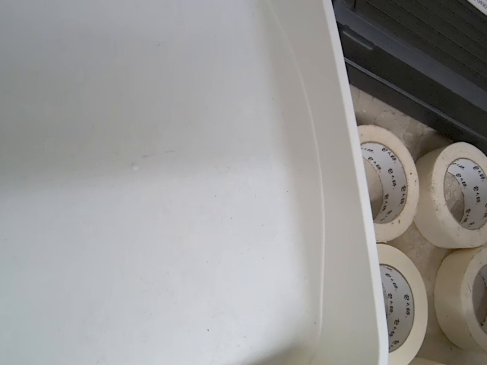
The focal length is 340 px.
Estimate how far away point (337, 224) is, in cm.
29.3
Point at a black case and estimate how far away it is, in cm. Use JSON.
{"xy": [465, 70], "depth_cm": 36.0}
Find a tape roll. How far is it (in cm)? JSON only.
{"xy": [458, 160], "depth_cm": 40.4}
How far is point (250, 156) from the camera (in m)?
0.333
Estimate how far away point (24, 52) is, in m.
0.269
